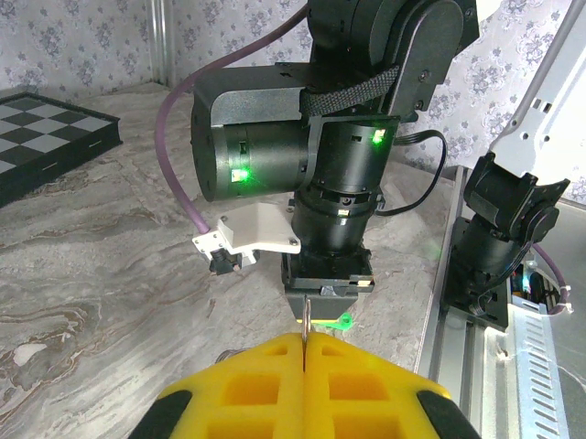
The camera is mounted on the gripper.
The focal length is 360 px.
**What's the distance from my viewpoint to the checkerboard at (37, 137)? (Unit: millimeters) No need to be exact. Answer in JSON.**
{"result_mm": 474}

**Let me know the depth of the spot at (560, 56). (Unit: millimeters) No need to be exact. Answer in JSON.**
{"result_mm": 296}

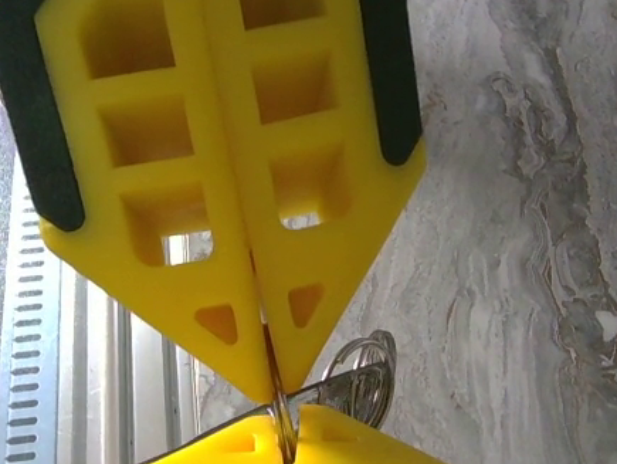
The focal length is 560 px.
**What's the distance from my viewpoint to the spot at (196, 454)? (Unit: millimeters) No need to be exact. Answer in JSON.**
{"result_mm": 76}

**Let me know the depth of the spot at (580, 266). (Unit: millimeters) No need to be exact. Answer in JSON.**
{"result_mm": 417}

